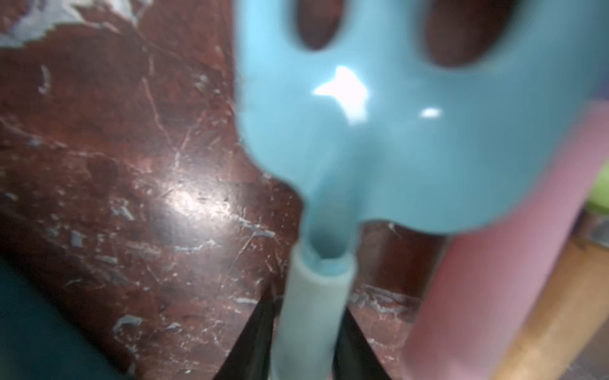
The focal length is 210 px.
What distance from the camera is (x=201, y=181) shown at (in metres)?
0.072

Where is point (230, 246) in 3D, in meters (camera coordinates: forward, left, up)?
(0.083, 0.027, -0.022)

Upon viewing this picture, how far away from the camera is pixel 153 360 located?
11.0 centimetres

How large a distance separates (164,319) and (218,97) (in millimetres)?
97

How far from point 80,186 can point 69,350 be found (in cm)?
6.7

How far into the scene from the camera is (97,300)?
9.2 centimetres

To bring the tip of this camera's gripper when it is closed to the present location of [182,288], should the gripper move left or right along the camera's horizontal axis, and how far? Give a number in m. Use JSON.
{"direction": "left", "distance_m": 0.050}

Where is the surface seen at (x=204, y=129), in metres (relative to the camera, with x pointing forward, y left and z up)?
(0.066, 0.029, 0.016)

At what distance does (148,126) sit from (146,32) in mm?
23

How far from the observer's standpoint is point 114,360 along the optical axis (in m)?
0.109

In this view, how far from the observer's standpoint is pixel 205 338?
4.08 inches

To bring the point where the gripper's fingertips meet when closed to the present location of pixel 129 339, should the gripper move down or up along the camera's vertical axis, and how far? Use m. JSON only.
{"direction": "down", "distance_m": 0.018}

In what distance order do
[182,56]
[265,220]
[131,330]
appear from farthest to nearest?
[131,330] > [265,220] > [182,56]

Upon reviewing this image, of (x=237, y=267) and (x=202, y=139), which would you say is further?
(x=237, y=267)

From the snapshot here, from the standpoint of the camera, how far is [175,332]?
102 mm

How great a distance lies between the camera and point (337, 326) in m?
0.069

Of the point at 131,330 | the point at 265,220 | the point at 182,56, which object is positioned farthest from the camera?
the point at 131,330

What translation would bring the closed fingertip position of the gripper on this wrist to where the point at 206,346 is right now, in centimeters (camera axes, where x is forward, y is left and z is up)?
(1.1, 4.7, -2.3)

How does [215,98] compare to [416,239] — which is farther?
[416,239]

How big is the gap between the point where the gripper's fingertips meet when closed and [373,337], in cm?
4.3

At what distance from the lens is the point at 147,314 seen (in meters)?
0.096

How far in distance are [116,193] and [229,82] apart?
0.175ft

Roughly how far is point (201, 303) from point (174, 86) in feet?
0.270

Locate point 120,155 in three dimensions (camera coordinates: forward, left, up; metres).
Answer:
(0.068, 0.057, 0.009)

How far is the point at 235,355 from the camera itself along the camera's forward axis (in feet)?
0.209

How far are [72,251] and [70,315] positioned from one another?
1.43 inches

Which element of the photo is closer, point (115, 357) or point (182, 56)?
point (182, 56)
